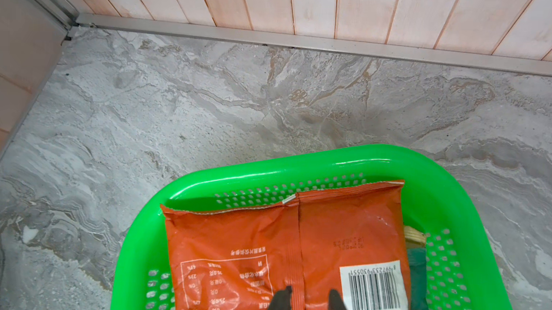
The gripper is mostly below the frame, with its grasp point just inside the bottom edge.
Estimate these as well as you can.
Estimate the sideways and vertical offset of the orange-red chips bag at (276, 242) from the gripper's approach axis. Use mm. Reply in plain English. Aligning the claw with the orange-red chips bag at (276, 242) in the gripper's own frame takes 27 mm left and 46 mm down.
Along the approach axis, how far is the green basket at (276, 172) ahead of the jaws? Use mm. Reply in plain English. The approach depth from the fingertips to the green basket at (276, 172) is about 111 mm.
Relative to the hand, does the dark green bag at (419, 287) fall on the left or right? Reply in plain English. To center on the dark green bag at (419, 287), the arm must translate right.
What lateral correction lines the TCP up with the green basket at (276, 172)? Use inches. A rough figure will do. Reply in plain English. The lateral offset of the green basket at (276, 172) from the gripper fingertips is 1 in left.
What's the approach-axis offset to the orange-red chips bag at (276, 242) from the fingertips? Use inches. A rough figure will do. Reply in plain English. The orange-red chips bag at (276, 242) lies ahead of the gripper tips, along the gripper axis, by 3 in.
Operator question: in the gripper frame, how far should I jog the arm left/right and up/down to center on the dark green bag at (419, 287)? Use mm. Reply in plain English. In the gripper's frame, pointing the fingers straight at the dark green bag at (419, 287) calls for a shift of 93 mm right and 92 mm down.
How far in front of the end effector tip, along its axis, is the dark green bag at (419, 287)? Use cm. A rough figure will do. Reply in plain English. Projected onto the approach axis, the distance from the fingertips to the dark green bag at (419, 287) comes to 8 cm.
